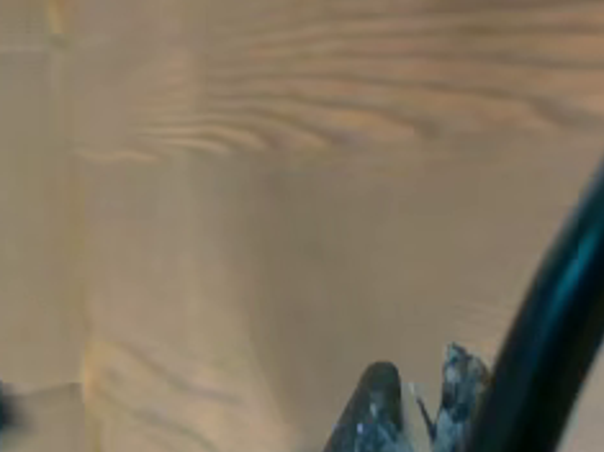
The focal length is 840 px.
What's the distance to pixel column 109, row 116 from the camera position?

0.839 m or so.

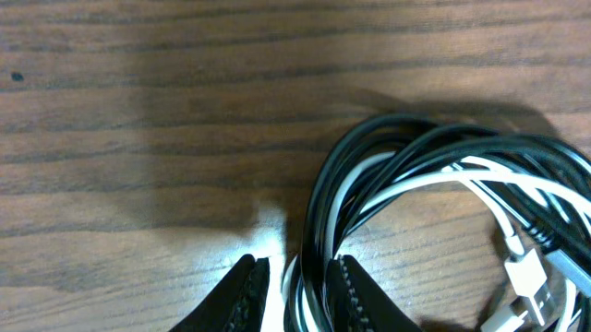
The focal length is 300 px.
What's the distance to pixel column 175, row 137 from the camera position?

0.101 m or so.

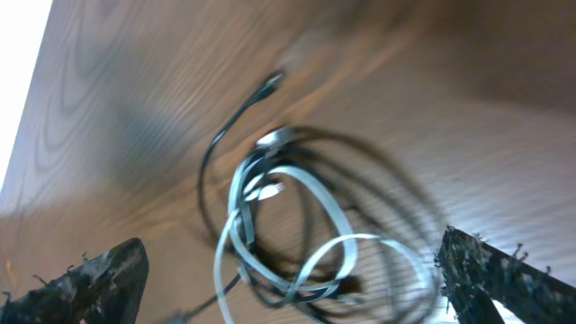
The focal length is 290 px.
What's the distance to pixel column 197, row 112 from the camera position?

0.271 m or so.

